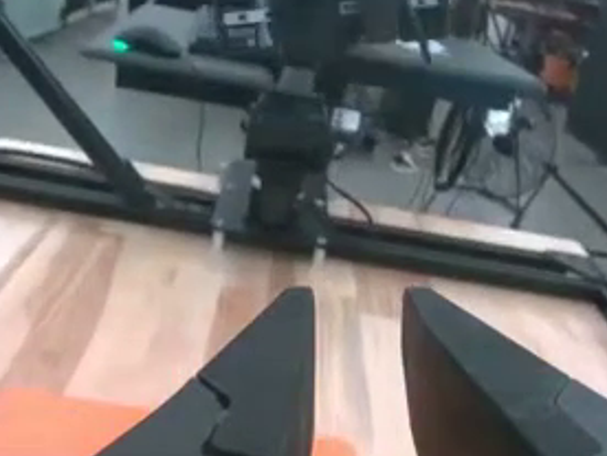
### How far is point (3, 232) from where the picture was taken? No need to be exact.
68cm

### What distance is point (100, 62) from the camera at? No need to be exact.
116cm

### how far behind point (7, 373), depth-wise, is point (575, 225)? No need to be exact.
298cm

